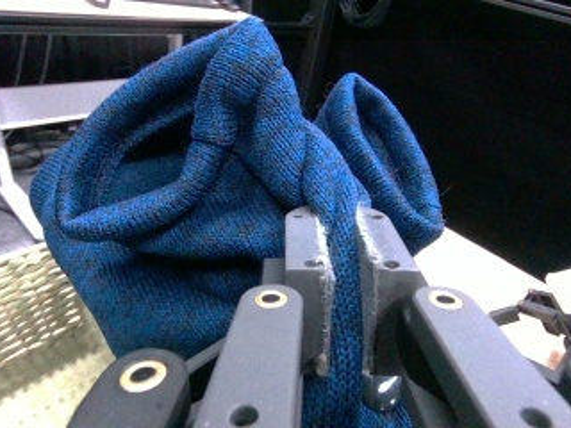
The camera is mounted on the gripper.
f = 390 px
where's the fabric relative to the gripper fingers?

It's pinched between the gripper fingers.

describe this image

A grey robot gripper is pinching a bunched-up blue knitted fabric item, with a pale woven item at the lower left and a dark backdrop behind.

Is the blue knitted garment at x=216, y=188 in front of pixel x=546, y=252, as seen from the camera? Answer yes or no.

Yes

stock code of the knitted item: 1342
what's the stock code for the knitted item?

The knitted item's stock code is 1342.

From the camera, how far is pixel x=288, y=148? Report lengths in m. A rough figure will do.

0.11

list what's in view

A blue knitted cloth item, grey gripper fingers, a woven surface that looks like a basket or mat, and a dark background.

need distance pixel x=90, y=90 to pixel x=288, y=148
Report lengths in m. A rough figure will do.

1.82

